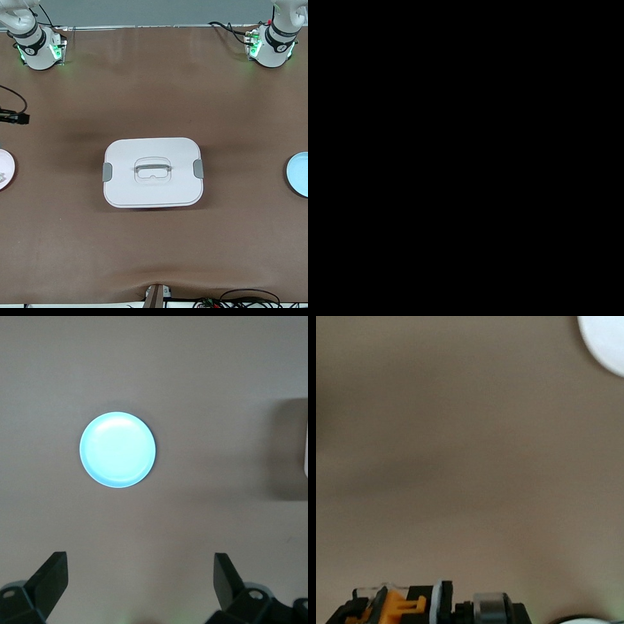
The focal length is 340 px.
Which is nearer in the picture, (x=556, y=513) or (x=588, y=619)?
(x=556, y=513)

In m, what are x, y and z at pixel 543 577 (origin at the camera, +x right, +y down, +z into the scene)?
(0.117, 0.173, 0.547)

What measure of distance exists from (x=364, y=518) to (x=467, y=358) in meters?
0.265

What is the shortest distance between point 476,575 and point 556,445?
245 millimetres

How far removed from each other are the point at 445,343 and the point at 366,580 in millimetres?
386

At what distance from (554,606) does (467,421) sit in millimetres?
361

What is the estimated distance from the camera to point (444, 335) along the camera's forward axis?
383 mm

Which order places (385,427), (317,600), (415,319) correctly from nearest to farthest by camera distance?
(415,319) → (385,427) → (317,600)

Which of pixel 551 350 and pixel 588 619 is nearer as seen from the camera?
pixel 551 350

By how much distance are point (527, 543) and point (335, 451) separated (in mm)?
302

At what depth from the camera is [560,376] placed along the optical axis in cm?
40.6

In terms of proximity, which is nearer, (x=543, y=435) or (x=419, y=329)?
(x=419, y=329)

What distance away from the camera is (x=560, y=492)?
0.476 meters

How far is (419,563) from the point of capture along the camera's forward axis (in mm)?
528

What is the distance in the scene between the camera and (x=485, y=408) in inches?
16.55

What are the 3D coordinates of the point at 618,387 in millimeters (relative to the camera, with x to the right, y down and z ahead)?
(172, -96, 413)

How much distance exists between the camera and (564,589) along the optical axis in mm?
560

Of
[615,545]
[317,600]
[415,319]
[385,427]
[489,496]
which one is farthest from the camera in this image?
[317,600]

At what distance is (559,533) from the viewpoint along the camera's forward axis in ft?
1.665

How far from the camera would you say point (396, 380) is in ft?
1.323

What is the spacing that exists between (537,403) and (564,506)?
15.7cm

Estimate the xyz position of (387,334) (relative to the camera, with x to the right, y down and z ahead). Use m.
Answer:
(-0.091, -0.149, 0.380)

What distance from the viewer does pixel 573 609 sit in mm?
582
